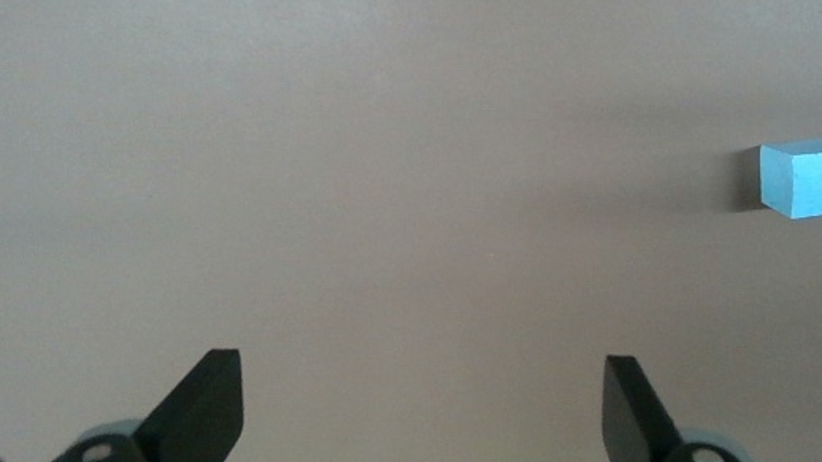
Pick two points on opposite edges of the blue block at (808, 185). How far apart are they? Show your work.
Actual size ≈ 7.3 cm
Edges: (808, 140), (808, 216)
Size in pixels = 216 − 140 = 76 px
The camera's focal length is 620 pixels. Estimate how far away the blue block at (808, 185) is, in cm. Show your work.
Distance from the camera = focal length × actual size ÷ size in pixels = 620 × 7.3 ÷ 76 = 59.6 cm
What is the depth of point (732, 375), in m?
0.652
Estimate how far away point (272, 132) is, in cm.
61.5
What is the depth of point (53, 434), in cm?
67.8
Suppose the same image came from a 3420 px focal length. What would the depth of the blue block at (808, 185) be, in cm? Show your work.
Distance from the camera = focal length × actual size ÷ size in pixels = 3420 × 7.3 ÷ 76 = 328.5 cm
